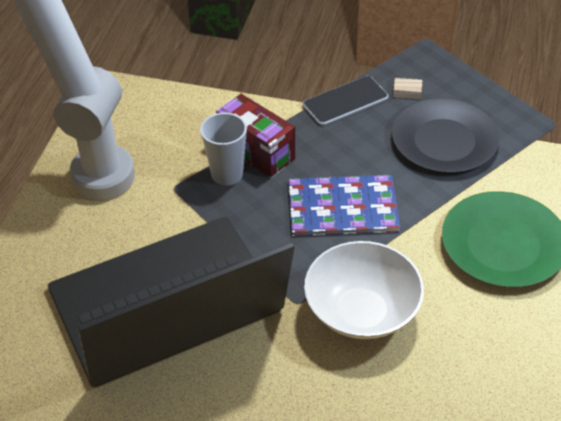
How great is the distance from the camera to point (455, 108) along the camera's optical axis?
73.68 inches

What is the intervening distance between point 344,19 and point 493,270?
1968 mm

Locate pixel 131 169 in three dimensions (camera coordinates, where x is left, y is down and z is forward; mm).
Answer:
(256, -70, 1756)

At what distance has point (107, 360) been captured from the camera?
4.719ft

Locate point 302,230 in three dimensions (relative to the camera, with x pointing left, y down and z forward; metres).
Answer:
(-0.037, 0.032, 1.683)

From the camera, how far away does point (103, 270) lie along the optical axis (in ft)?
5.353

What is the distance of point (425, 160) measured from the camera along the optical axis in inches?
70.34

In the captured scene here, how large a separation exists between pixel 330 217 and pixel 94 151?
406 millimetres

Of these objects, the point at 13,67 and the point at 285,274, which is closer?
the point at 285,274

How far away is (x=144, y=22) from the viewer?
3.458 meters

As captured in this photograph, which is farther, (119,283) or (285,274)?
(119,283)

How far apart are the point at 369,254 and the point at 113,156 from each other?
18.32 inches

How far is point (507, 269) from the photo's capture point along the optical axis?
5.353 feet

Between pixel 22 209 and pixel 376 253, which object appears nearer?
pixel 376 253

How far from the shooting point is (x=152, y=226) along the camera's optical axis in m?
1.710

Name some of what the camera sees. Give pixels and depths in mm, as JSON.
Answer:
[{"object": "plate", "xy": [445, 134], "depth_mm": 1839}, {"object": "phone", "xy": [344, 100], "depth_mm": 1898}]

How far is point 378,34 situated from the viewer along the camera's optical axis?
318.5cm

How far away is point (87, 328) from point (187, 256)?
343 millimetres
